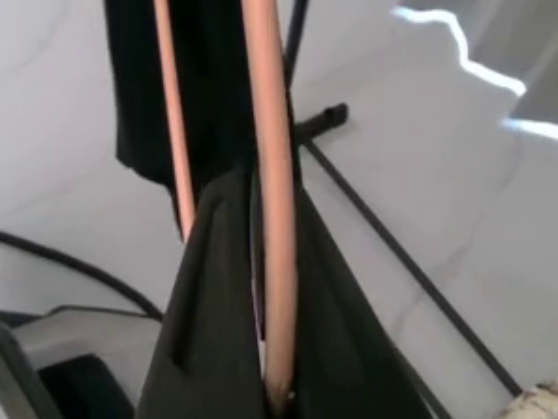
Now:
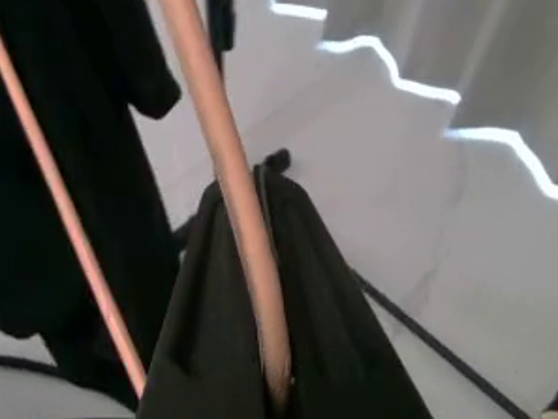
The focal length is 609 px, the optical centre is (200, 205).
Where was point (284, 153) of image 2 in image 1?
[343, 107]
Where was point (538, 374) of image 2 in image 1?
[549, 365]
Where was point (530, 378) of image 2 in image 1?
[541, 367]
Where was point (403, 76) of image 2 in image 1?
[471, 58]
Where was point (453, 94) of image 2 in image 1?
[519, 86]
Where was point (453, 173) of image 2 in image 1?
[505, 161]
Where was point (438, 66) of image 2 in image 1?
[509, 56]
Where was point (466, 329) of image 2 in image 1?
[487, 310]
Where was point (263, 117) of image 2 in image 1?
[332, 68]
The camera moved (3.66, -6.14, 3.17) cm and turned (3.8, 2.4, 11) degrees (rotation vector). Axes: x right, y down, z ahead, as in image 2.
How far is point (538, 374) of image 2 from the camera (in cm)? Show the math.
Same point in image 1: (549, 365)
Lens distortion: small
Without the rotation = (549, 365) rotated by (-3.8, -2.4, -11) degrees = (549, 337)
Parallax in y = 337 - 374 = -37 px
Pixels from centre = 337 - 205 = 132 px
Depth = (focal length × move down - pixels from centre × move ahead) / parallax = (609 × (-6.14) - 132 × 3.17) / (-37) = (-3739.26 - 418.44) / (-37) = -4157.7 / (-37) = 112.4 cm
